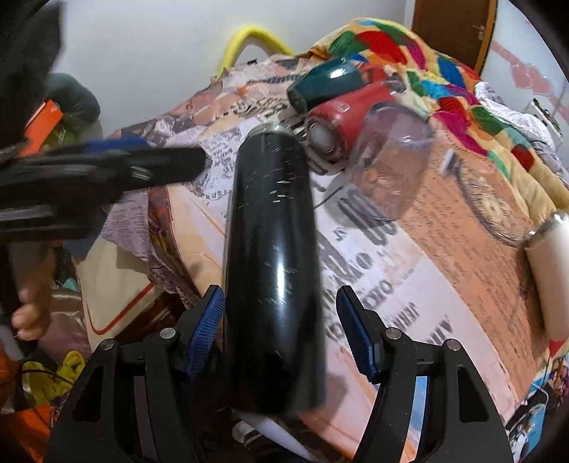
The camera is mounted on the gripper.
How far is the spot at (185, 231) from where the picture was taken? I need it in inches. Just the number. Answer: 7.9
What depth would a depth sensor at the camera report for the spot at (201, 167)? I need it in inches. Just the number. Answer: 3.5
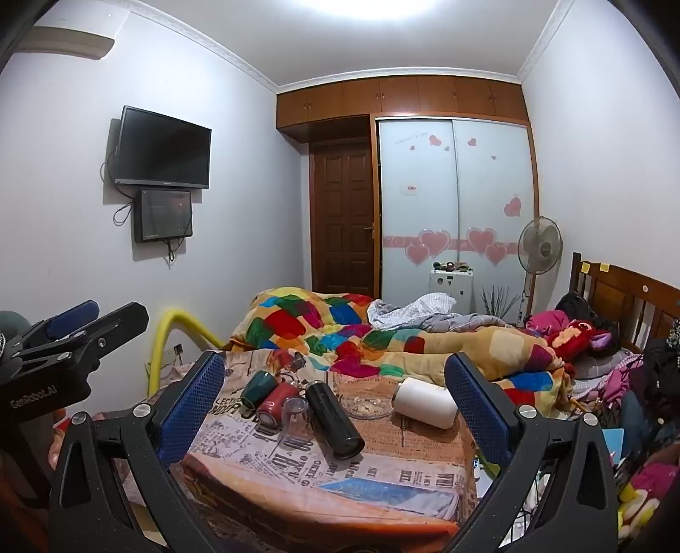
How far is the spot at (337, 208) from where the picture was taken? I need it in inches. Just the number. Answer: 119.0
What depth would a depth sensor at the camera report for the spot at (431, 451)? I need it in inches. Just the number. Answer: 15.6
